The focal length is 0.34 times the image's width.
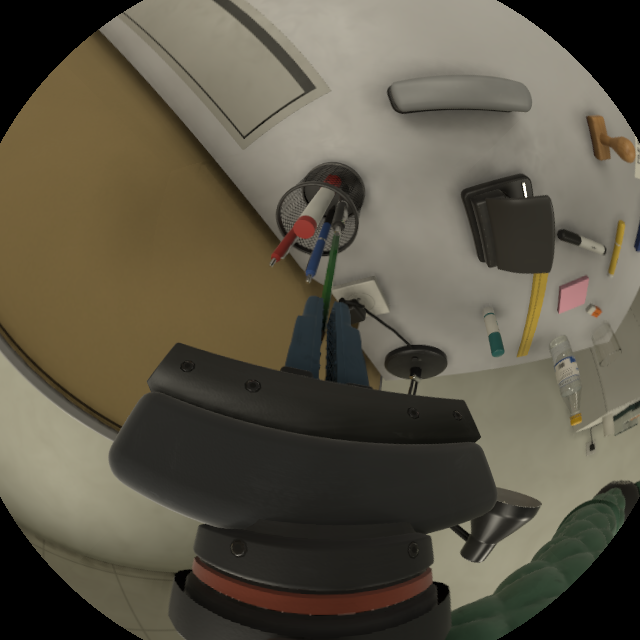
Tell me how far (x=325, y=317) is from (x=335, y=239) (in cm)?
8.7

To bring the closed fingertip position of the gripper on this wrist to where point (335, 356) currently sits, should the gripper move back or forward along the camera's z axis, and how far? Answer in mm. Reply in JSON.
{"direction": "back", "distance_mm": 51}

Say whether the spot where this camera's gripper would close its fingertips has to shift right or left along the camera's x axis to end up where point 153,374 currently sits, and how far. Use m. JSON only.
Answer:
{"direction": "left", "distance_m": 0.051}

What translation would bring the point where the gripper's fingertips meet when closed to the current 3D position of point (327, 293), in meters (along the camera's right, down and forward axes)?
(0.002, -0.014, 0.014)

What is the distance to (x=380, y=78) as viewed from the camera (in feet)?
0.404

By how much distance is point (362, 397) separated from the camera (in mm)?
64

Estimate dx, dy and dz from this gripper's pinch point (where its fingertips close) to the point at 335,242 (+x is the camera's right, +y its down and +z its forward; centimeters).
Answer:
(1.1, -6.7, 4.5)

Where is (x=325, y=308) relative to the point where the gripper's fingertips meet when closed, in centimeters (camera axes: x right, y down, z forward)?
(0.0, -0.3, 0.7)

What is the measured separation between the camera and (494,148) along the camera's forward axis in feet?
0.462

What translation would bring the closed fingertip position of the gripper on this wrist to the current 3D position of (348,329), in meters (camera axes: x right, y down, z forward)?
(0.012, 0.011, -0.033)

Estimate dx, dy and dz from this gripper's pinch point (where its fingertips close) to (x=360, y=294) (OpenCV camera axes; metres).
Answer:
(0.066, -0.038, 0.222)

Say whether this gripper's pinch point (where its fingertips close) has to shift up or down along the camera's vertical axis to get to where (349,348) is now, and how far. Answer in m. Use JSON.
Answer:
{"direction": "down", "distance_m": 0.020}

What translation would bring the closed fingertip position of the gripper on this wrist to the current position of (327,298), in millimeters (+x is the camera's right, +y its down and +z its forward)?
(2, -10, 12)

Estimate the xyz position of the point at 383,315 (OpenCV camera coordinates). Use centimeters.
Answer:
(12.6, -0.9, 42.5)

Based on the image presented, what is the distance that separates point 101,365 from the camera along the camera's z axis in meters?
0.123

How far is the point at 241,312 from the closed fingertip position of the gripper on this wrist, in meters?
0.164

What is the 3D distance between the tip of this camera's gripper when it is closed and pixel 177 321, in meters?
0.162

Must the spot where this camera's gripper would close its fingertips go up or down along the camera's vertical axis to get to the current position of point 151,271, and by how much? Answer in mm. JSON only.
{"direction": "up", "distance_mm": 45}

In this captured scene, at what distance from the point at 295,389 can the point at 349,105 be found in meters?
0.277

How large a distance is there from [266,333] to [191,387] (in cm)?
26.2
